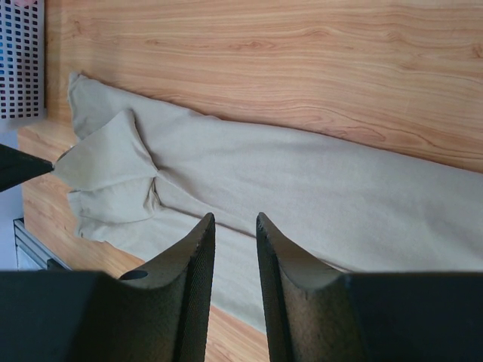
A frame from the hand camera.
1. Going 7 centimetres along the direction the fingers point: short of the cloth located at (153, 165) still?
yes
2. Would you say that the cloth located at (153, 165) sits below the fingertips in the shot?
no
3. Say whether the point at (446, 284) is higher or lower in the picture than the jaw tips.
lower
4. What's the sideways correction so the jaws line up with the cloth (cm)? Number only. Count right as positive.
-11
